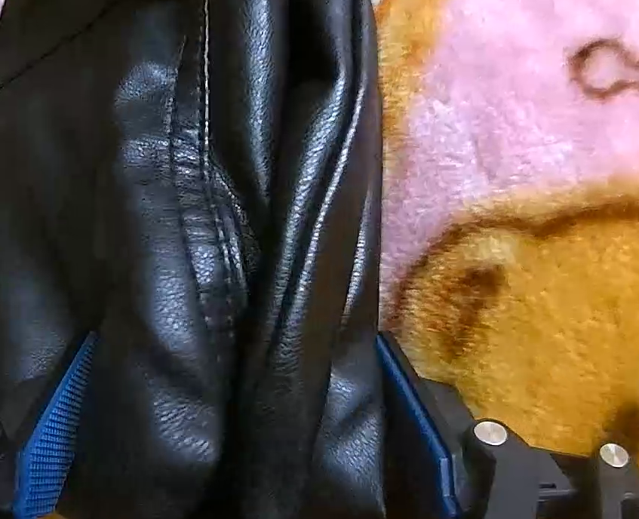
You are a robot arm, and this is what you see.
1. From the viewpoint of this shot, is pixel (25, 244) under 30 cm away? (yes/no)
Yes.
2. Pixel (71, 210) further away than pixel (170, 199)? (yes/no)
Yes.
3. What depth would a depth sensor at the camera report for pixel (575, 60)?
10.8 cm.
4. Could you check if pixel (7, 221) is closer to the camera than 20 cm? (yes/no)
Yes.
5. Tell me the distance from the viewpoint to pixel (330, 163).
9.5 cm.
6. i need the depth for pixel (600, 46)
10.4 cm.
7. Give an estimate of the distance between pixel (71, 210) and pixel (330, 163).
7.2 cm.
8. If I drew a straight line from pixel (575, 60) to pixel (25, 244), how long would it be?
17.2 cm.
